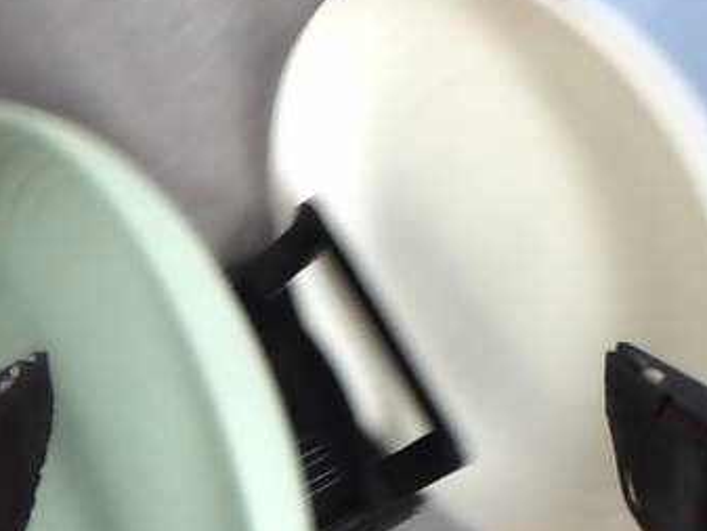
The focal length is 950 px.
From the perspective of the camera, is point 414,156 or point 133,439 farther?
point 414,156

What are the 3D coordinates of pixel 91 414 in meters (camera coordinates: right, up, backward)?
(-0.076, -0.043, -0.278)

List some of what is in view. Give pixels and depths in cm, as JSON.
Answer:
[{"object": "rack", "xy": [347, 408], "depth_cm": 35.3}, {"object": "green plate", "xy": [105, 395], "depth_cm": 26.8}]

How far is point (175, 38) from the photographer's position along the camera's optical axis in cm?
43.9

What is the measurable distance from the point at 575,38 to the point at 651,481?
140 mm

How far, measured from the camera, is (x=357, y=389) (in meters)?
0.35

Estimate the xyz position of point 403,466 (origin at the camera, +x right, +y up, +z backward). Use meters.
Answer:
(0.017, -0.067, -0.327)

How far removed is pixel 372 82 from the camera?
31.0 cm

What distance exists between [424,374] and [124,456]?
11.3 cm

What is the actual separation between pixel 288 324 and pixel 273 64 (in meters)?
0.14

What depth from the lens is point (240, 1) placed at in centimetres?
45.4

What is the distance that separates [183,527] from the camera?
0.26 meters

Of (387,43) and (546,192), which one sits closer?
(546,192)

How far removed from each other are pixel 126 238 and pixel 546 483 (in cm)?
16.3

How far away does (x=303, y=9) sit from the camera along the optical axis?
1.504ft

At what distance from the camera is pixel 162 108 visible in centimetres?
42.5

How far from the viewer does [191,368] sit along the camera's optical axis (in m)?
0.22

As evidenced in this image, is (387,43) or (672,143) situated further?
(387,43)
